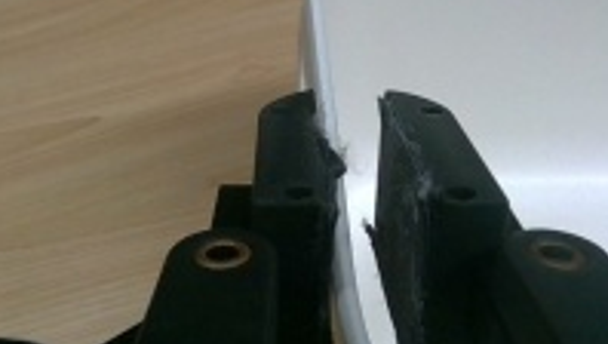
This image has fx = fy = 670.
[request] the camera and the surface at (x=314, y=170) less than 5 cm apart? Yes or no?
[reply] No
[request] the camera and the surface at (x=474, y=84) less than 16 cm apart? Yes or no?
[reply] No
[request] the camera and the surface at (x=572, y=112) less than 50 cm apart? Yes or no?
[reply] Yes
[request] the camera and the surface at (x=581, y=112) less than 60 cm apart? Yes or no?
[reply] Yes
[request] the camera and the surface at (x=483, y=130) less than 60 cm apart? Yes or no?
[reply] Yes
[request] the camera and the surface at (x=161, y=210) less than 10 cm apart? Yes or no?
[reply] No
